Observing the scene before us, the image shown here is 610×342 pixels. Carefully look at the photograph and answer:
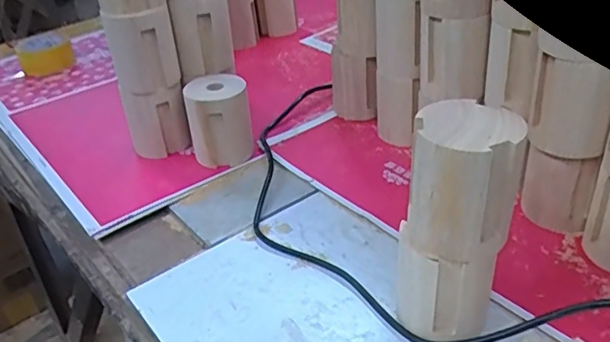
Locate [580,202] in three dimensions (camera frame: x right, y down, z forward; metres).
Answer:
(0.280, 0.032, 0.567)

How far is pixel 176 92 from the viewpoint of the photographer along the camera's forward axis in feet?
2.440

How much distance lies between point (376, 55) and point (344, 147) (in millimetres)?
133

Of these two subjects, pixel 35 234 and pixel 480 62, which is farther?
pixel 35 234

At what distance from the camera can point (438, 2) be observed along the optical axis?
596 millimetres

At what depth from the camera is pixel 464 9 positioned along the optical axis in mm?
593

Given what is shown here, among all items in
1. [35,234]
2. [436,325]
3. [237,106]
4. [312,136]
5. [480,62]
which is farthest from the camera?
[35,234]

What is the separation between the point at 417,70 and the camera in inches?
27.08

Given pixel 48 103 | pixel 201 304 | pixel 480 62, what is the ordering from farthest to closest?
pixel 48 103 > pixel 480 62 > pixel 201 304

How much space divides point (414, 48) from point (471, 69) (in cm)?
8.1

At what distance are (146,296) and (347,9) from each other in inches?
17.44

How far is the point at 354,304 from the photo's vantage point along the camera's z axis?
527 mm

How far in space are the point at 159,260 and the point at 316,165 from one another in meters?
0.244

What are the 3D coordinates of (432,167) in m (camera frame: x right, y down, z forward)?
(0.092, -0.002, 0.402)

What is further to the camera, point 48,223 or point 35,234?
point 35,234

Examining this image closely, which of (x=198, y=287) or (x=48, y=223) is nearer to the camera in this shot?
(x=198, y=287)

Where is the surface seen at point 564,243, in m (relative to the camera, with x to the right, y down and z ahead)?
(0.268, 0.075, 0.577)

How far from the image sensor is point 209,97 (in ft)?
2.249

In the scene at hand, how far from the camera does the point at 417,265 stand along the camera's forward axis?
449 millimetres

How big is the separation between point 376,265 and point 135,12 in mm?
429

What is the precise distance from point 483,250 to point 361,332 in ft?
0.461

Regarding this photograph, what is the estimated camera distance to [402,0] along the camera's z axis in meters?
0.663

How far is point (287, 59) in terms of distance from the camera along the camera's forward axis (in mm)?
1046
